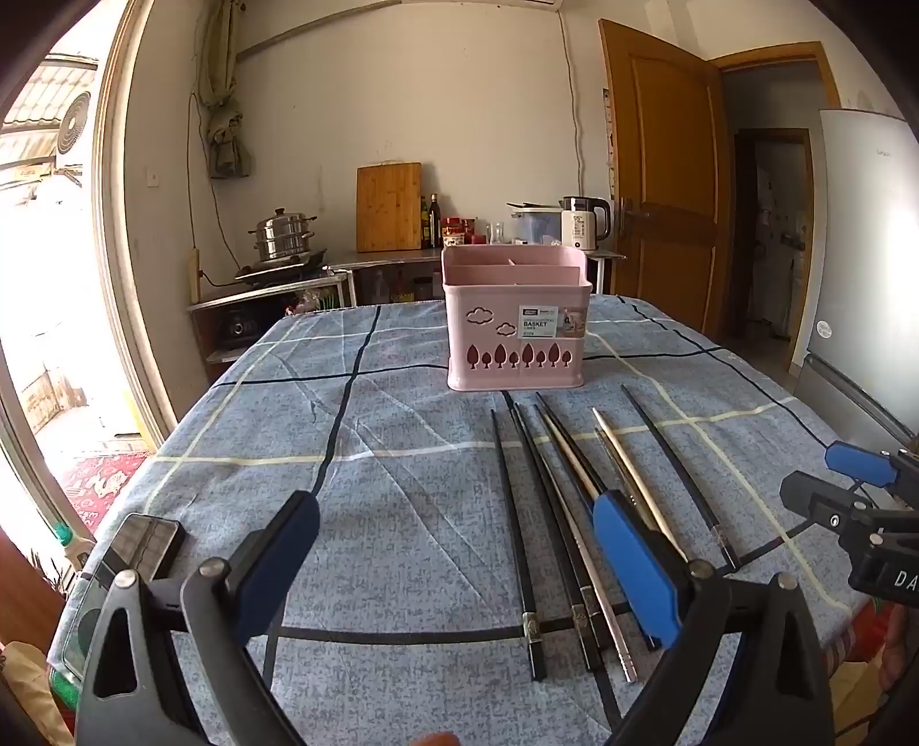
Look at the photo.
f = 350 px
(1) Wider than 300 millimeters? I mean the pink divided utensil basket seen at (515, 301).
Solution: No.
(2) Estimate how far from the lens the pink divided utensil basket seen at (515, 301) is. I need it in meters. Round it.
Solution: Relative to the camera, the pink divided utensil basket seen at (515, 301) sits at a depth of 0.32 meters.
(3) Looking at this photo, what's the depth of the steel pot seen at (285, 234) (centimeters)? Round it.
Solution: From the viewpoint of this photo, the steel pot seen at (285, 234) is 123 centimeters away.
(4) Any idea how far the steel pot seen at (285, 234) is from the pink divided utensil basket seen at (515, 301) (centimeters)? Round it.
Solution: The estimated distance from the pink divided utensil basket seen at (515, 301) to the steel pot seen at (285, 234) is 131 centimeters.
